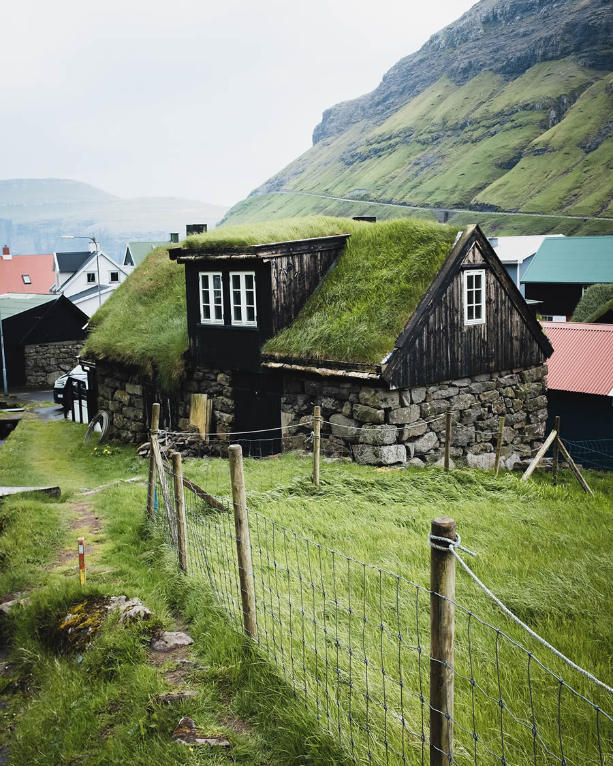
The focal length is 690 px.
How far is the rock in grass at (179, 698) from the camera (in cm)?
547.3
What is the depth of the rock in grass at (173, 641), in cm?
646.5
